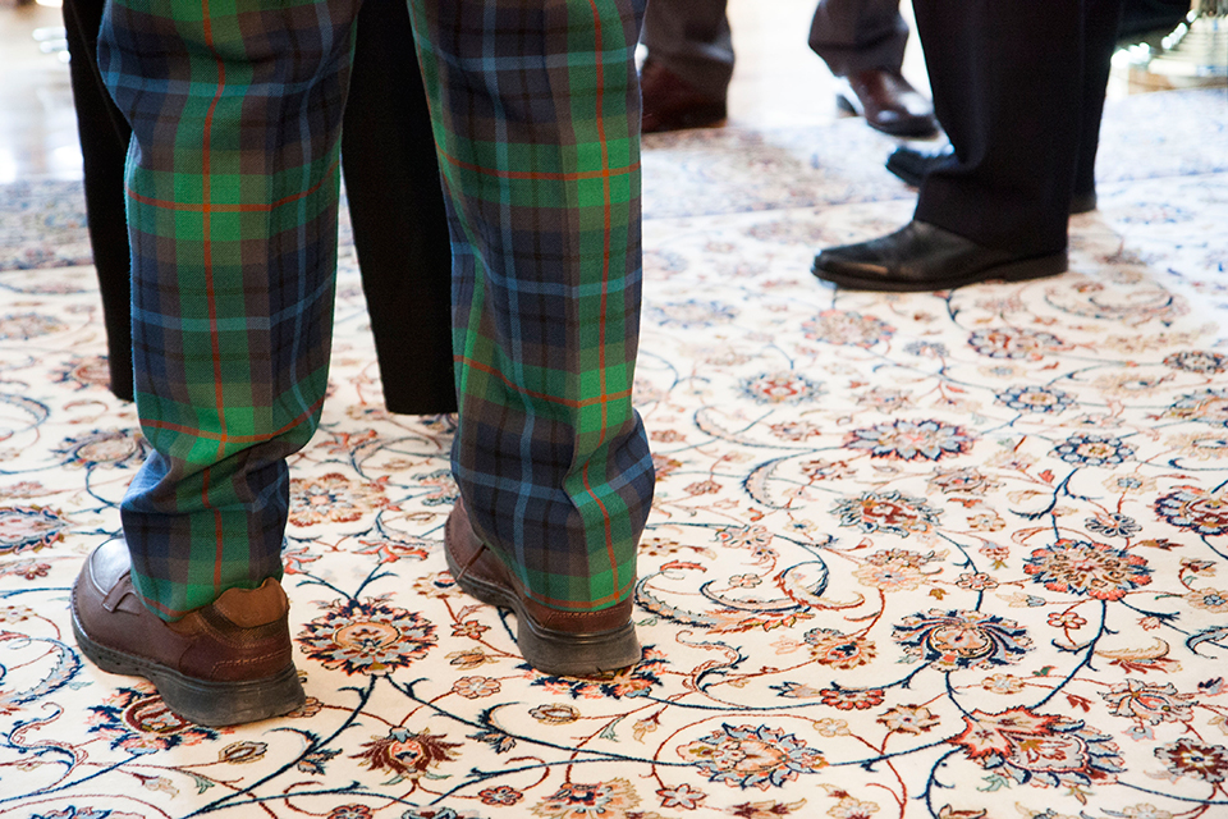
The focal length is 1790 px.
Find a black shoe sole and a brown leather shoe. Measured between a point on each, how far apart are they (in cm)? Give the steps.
Black shoe sole: at (952, 282), depth ≈ 228.9 cm
Brown leather shoe: at (191, 646), depth ≈ 134.7 cm
Difference in the image plane ≈ 82.6 cm
Depth difference = 228.9 − 134.7 = 94.2 cm
Total distance = √(difference in the image plane² + depth difference²) = √(82.6² + 94.2²) = 125.3 cm
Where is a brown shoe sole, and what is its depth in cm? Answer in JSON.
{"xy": [204, 690], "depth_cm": 135.1}
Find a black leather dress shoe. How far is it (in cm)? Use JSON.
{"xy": [928, 262], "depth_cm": 228.3}
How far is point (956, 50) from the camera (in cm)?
223.2
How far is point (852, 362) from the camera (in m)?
2.038
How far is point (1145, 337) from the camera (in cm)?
207.7
